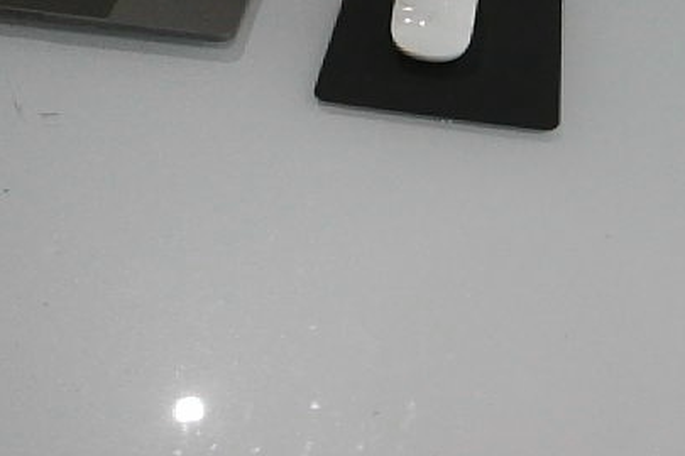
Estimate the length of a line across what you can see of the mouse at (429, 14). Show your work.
Actual size ~ 5.7 cm
Opposite edges: (394, 9), (474, 22)
Apparent size = sqrt((474 - 394)**2 + (22 - 9)**2) = 81 px
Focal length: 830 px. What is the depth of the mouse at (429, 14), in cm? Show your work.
Distance from the camera = focal length * actual size / apparent size = 830 * 5.7 / 81 = 58.4 cm
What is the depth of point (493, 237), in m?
0.48
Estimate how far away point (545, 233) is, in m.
0.49
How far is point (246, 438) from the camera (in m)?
0.39
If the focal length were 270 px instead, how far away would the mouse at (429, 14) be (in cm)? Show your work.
Distance from the camera = focal length * actual size / apparent size = 270 * 5.7 / 81 = 19.0 cm
